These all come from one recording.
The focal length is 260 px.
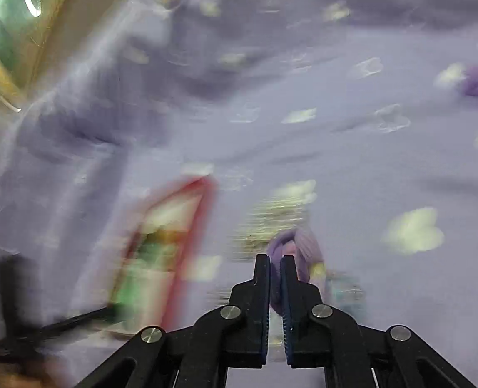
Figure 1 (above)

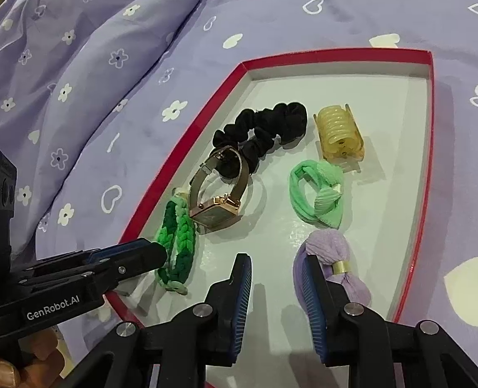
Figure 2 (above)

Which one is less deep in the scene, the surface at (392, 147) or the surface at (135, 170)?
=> surface at (392, 147)
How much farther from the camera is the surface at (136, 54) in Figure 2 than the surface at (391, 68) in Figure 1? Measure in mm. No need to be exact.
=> 175
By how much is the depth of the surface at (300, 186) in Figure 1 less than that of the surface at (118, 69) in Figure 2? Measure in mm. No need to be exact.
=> 175
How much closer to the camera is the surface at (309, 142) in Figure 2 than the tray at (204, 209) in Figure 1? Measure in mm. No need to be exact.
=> 217
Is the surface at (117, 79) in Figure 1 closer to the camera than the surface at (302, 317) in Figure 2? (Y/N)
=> N
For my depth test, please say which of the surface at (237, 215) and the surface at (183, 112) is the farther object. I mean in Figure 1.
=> surface at (183, 112)
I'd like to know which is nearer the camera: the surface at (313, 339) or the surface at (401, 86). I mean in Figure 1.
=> surface at (313, 339)
